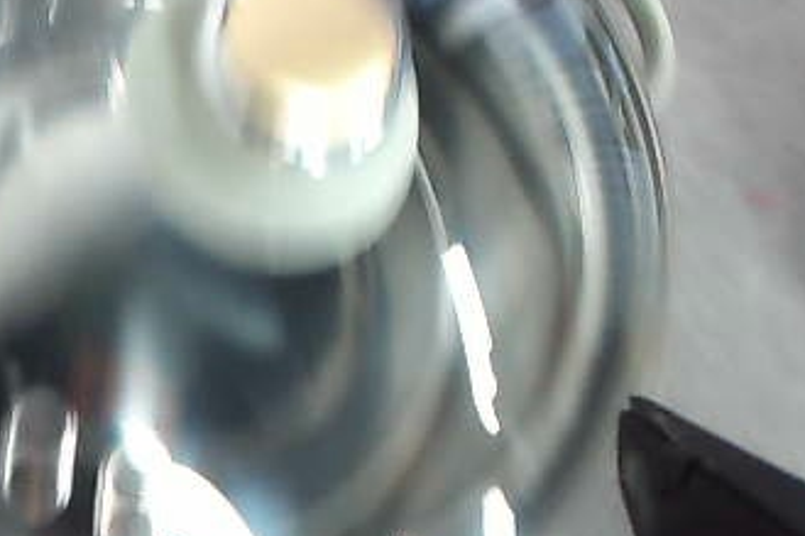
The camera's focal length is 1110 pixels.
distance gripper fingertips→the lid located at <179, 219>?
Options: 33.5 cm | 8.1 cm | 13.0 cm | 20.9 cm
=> 13.0 cm
